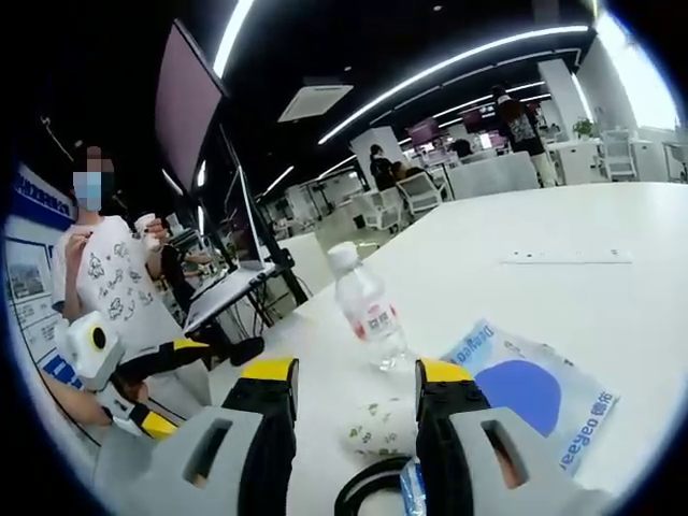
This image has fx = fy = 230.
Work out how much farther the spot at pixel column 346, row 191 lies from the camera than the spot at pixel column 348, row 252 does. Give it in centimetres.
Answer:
505
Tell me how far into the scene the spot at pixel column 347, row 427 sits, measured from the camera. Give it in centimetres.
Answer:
17
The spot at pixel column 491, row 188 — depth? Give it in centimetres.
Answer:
90
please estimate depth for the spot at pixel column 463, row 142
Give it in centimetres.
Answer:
225
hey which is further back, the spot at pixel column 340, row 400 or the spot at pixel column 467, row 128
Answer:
spot at pixel column 467, row 128
